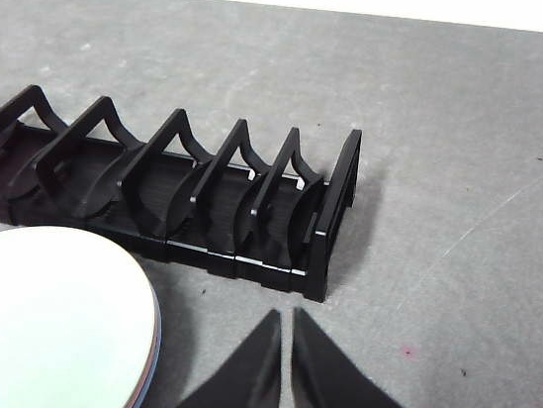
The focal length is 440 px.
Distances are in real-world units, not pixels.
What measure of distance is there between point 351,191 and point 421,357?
0.500 ft

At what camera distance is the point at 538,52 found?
0.58m

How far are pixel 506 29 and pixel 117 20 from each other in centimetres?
57.7

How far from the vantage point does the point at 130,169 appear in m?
0.33

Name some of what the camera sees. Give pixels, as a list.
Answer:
- rack (209, 199)

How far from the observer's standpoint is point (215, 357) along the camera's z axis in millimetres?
311

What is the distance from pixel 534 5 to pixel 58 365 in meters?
0.70

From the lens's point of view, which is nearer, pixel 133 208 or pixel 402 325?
pixel 402 325

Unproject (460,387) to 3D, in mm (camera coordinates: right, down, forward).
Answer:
(123, 120, 286)

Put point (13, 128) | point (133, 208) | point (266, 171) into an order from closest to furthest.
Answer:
1. point (133, 208)
2. point (266, 171)
3. point (13, 128)

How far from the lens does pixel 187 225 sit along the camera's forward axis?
0.38m

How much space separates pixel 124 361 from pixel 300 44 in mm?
487

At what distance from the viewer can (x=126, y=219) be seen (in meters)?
0.38

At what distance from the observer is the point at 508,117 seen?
1.602ft

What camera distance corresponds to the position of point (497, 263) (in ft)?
1.16

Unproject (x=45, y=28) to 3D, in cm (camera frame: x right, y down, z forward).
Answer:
(-34.2, -26.6, 69.6)

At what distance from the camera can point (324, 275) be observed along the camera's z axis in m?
0.32

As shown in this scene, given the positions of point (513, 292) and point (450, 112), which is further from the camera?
point (450, 112)
